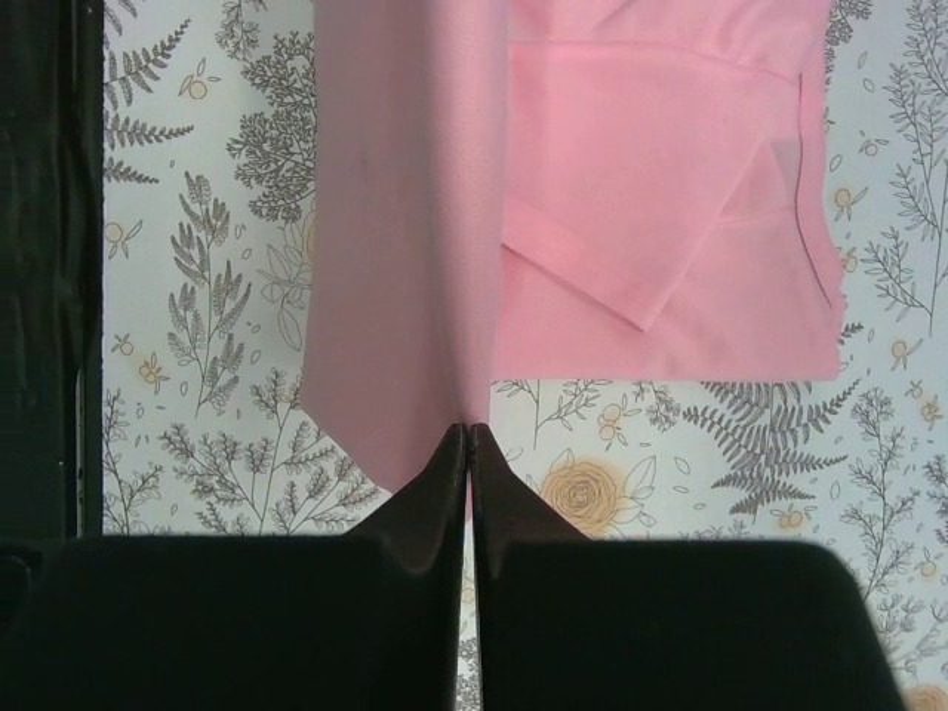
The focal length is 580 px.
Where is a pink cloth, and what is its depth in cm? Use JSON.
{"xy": [571, 188], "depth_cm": 27.3}
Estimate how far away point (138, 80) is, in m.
0.246
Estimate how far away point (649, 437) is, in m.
0.300
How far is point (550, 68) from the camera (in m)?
0.262
